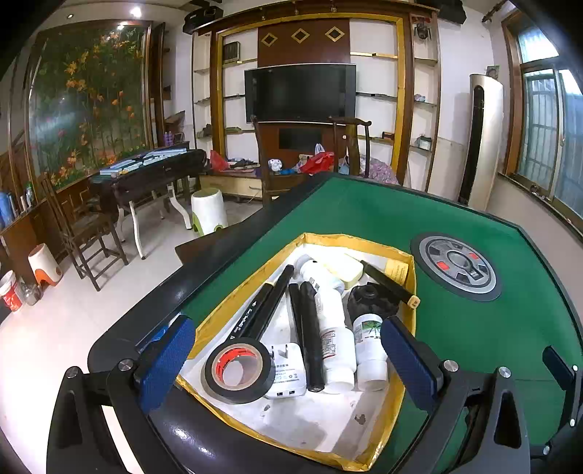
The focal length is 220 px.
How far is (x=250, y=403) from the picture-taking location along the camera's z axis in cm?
16.8

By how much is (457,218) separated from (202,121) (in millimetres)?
3089

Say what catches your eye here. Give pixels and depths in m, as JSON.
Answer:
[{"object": "white charger plug", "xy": [286, 372], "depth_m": 0.177}, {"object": "green desk", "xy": [474, 328], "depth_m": 0.224}]

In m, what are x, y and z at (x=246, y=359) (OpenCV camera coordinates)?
(-0.038, 0.099, 0.187)

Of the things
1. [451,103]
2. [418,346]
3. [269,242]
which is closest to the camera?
[418,346]

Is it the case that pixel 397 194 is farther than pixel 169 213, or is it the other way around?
pixel 169 213

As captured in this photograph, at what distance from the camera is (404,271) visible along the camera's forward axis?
27.9 centimetres

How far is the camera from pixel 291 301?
26.9cm

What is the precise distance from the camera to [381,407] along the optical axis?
0.510 ft

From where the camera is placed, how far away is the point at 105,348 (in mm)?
193

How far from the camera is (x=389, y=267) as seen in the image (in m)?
0.292

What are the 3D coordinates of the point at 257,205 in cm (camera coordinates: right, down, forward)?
(-33.0, -50.4, 240.4)

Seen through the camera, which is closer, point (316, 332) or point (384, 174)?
point (316, 332)

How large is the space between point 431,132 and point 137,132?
3.509 meters

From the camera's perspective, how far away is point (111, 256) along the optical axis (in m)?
1.569

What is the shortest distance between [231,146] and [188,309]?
2838 mm

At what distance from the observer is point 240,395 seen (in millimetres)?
147

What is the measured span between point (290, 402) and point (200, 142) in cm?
321.9
